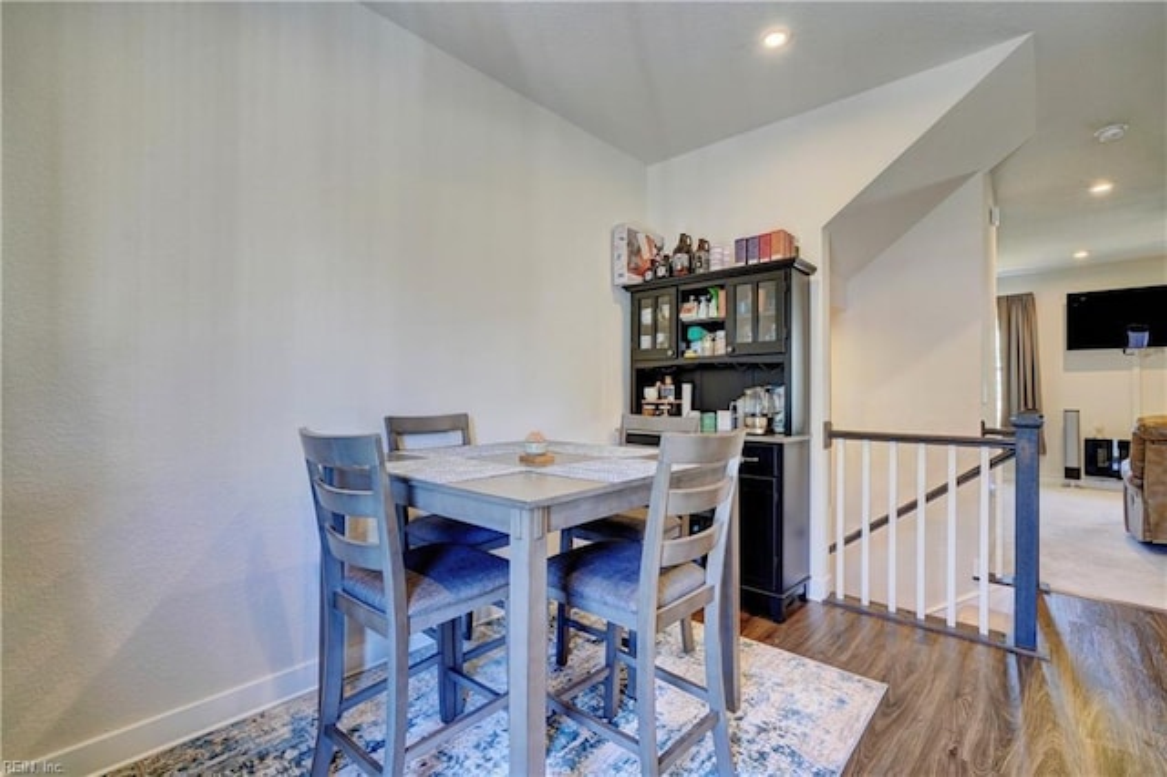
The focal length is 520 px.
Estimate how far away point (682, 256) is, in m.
3.203
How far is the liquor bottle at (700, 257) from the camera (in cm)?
314.0
